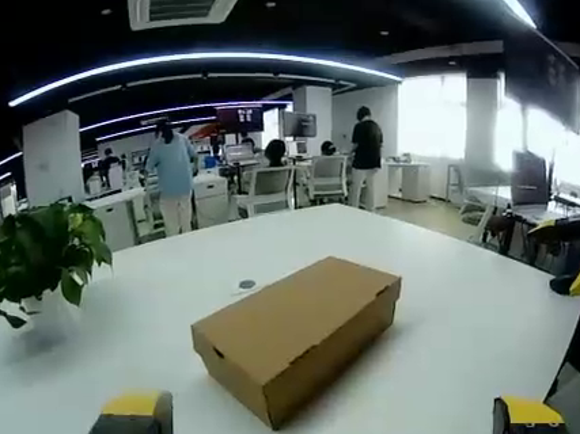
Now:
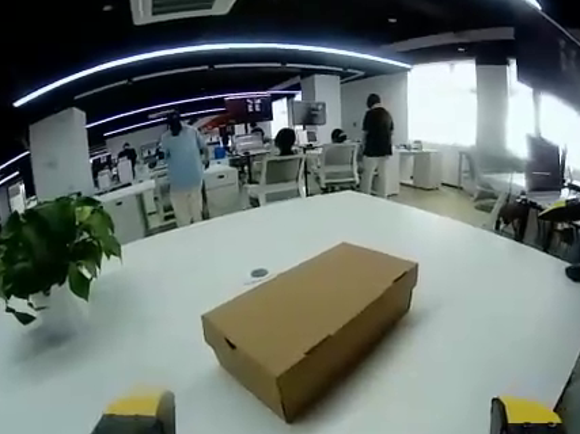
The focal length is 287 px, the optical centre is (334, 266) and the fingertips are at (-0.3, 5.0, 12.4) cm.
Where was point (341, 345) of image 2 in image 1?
[324, 356]
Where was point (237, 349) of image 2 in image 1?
[224, 358]
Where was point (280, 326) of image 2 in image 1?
[266, 336]
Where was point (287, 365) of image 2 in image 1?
[272, 374]
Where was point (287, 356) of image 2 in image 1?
[272, 366]
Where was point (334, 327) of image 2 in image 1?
[319, 338]
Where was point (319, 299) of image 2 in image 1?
[305, 311]
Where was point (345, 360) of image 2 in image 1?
[329, 370]
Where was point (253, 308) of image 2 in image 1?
[240, 319]
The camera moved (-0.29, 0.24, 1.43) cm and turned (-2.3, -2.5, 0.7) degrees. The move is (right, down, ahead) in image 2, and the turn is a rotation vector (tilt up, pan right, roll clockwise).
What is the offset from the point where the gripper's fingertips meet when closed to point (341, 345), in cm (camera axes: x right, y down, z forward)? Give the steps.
In image 1: (324, 356)
Lens distortion: small
Corrected for the turn = (324, 356) rotated by (2.3, 2.5, -0.7) degrees = (338, 343)
Parallax in x = 338 − 341 = -3 px, too small to triangulate
Estimated depth ≈ 33.2 cm
Right of the camera ≈ 0.9 cm
Down from the camera ≈ 9.4 cm
From the fingertips = (right, down, depth) − fingertips = (0.9, 9.4, 33.2) − (-0.3, 5.0, 12.4) = (1.2, 4.4, 20.8) cm
Between the fingers? no
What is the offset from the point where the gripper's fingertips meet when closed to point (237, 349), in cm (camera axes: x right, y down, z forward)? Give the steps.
In image 1: (224, 358)
Lens distortion: too large to triangulate
Estimated depth ≈ 29.3 cm
Right of the camera ≈ -10.7 cm
Down from the camera ≈ 9.1 cm
From the fingertips = (right, down, depth) − fingertips = (-10.7, 9.1, 29.3) − (-0.3, 5.0, 12.4) = (-10.4, 4.1, 16.9) cm
Between the fingers? no
